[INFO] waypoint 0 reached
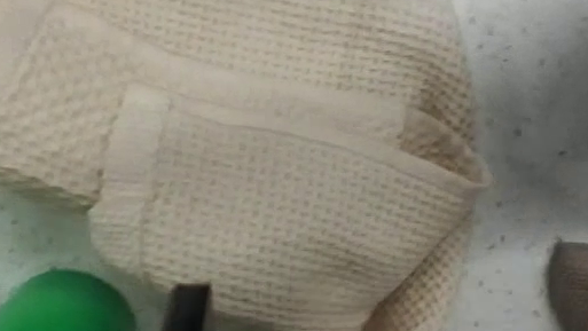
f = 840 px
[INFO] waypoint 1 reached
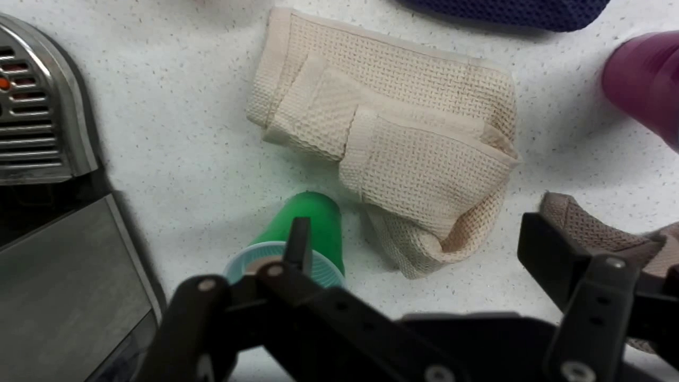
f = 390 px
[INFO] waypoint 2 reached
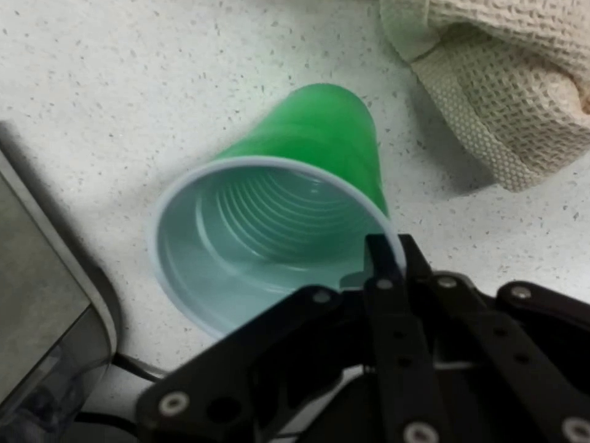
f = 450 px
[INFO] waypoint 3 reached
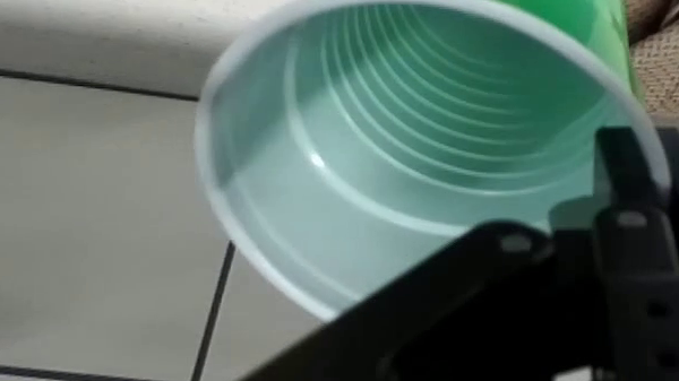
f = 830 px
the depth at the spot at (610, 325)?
93 mm

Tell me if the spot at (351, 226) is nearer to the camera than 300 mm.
yep

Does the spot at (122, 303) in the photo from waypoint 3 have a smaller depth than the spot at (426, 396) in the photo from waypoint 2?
nope

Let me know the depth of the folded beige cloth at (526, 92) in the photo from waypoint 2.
175 mm

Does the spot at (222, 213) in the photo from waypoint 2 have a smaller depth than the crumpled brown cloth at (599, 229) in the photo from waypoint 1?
yep

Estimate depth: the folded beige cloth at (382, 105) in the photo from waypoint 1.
308 mm

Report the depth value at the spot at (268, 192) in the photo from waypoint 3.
181 mm

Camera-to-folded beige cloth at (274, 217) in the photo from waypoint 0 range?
293 mm

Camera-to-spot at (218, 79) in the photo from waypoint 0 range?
315 mm

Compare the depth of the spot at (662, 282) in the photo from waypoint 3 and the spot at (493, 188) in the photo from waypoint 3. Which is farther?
the spot at (493, 188) in the photo from waypoint 3

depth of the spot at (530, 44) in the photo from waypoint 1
298 mm

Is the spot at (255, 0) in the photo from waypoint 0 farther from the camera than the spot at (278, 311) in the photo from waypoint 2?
yep

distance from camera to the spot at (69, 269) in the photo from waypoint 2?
270 mm

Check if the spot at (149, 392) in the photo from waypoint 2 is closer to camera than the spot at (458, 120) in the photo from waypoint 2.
yep

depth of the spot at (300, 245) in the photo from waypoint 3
185 mm

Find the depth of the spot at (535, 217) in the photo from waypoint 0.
349 mm

